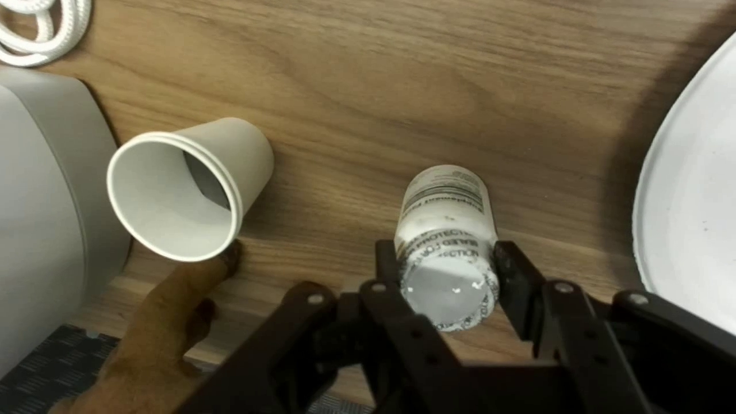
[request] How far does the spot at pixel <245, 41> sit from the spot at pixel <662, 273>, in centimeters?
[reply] approx. 23.8cm
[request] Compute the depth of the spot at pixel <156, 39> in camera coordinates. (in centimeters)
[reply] approx. 22.5cm
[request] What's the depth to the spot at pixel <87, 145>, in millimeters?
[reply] approx. 230mm
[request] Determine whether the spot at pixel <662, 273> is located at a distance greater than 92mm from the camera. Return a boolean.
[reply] true
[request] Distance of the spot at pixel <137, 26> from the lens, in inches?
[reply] approx. 8.8in
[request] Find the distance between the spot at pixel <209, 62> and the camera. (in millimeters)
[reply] approx. 225mm
